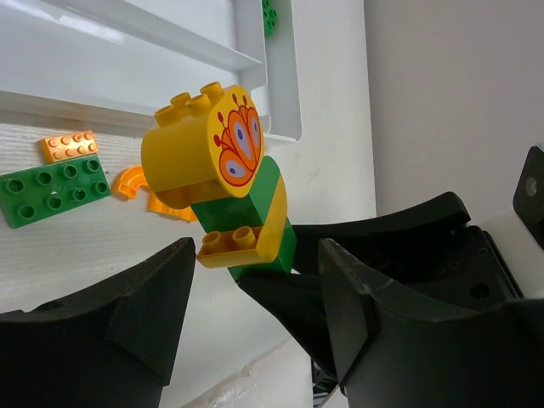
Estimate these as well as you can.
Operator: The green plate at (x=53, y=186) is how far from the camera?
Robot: Roughly 20.8 centimetres
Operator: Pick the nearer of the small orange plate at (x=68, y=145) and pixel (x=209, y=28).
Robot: The small orange plate at (x=68, y=145)
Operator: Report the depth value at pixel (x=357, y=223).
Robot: Roughly 20.3 centimetres
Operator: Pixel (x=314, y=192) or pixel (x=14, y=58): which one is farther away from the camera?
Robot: Pixel (x=314, y=192)
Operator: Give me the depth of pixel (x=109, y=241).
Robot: Roughly 24.7 centimetres
